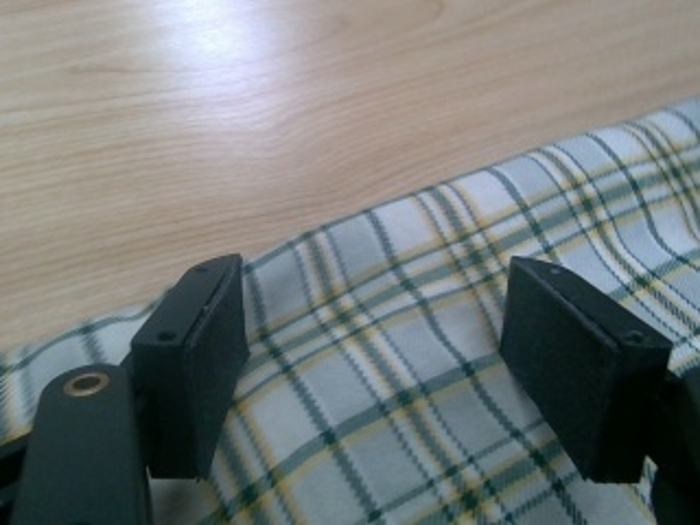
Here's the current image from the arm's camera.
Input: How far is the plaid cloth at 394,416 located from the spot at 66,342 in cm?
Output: 7.3 cm
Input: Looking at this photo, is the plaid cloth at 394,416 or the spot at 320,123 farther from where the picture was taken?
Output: The spot at 320,123
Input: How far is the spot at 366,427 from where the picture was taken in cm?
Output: 9.7 cm
